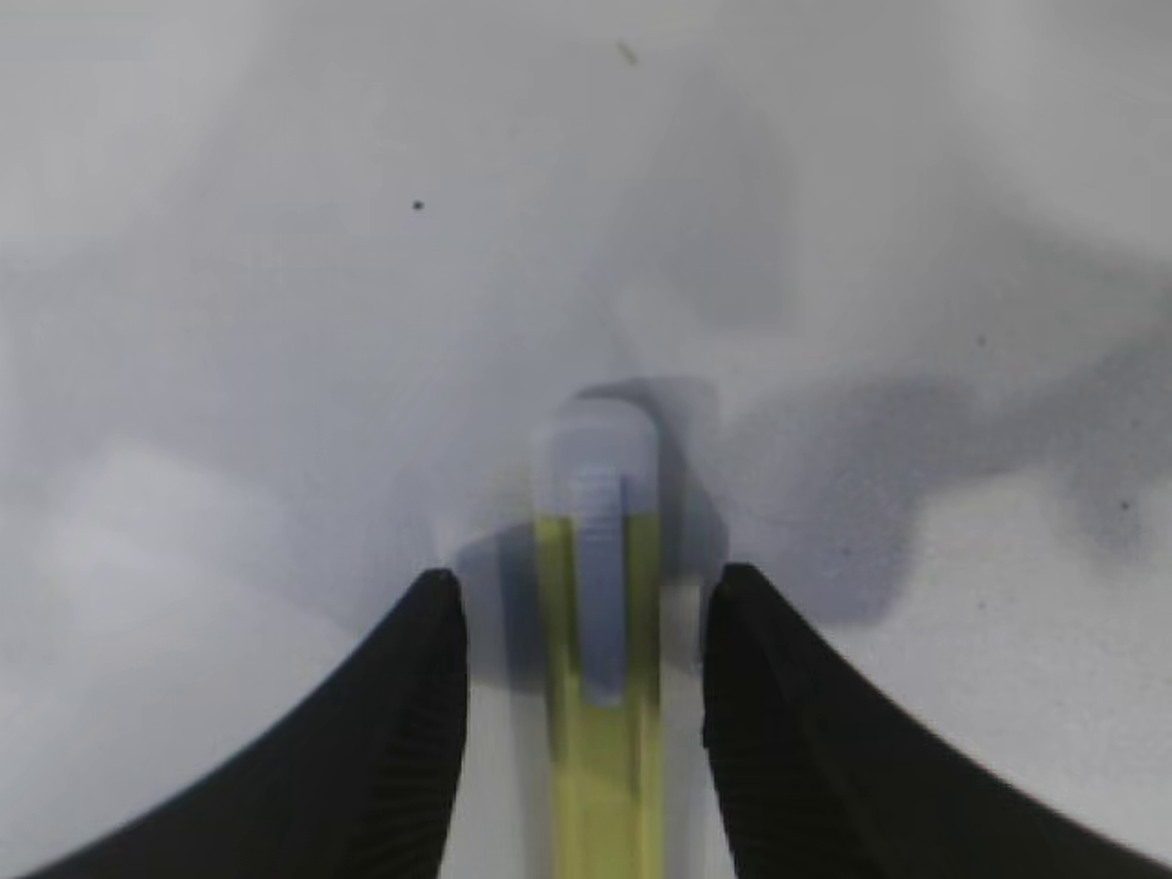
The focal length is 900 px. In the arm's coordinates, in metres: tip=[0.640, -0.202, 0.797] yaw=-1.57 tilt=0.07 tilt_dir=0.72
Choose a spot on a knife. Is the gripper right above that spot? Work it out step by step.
Knife: pixel (601, 625)
Going straight down, the gripper lands at: (581, 594)
Gap right in the image ~ 0.003 m
Gap up in the image ~ 0.002 m
Image right, in the arm's axes = (cos(yaw), sin(yaw)) = (cos(-1.57), sin(-1.57)) = (0.001, -1.000)
Image up, in the arm's axes = (-sin(yaw), cos(yaw)) = (1.000, 0.001)
Move = gap right * image right + gap up * image up = 0.003 * (0.001, -1.000) + 0.002 * (1.000, 0.001) = (0.002, -0.003) m
Goal = tip + move = (0.640, -0.202) + (0.002, -0.003) = (0.642, -0.205) m
Length of the move = sqrt(0.002**2 + (-0.003)**2) = 0.004 m
Lined up (within 0.02 m)? 0.004 < 0.02, so yes
